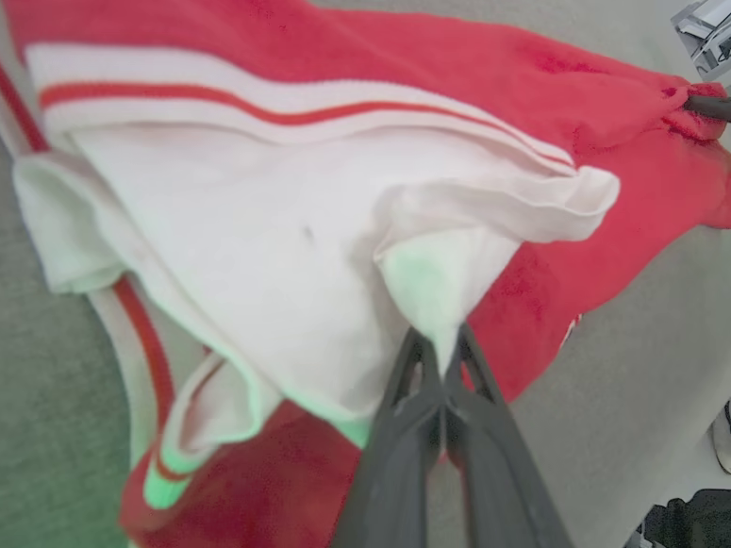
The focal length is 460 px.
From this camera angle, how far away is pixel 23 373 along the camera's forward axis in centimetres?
10.6

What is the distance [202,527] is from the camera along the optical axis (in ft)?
0.37

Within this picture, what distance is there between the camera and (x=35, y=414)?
0.347ft

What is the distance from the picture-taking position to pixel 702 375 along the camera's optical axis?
0.830 feet

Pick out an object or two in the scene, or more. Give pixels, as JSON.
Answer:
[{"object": "white sleeve", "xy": [330, 246]}]

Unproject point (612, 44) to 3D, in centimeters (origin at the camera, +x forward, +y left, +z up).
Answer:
(30.3, -17.6, 16.6)

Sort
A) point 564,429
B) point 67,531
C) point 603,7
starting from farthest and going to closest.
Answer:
point 603,7 > point 564,429 > point 67,531

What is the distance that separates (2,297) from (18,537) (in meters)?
0.05

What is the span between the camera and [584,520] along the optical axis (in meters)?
0.18

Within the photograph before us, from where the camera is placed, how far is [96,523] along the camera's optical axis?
10.7cm

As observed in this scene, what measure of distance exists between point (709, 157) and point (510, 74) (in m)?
0.23

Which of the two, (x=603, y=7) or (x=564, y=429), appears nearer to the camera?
(x=564, y=429)

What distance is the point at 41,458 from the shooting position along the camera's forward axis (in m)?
0.10

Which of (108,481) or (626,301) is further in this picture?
(626,301)

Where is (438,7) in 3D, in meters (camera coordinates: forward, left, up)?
(0.211, -0.034, 0.126)

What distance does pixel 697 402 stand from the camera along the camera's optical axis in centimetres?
24.4

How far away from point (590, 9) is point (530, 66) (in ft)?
0.45
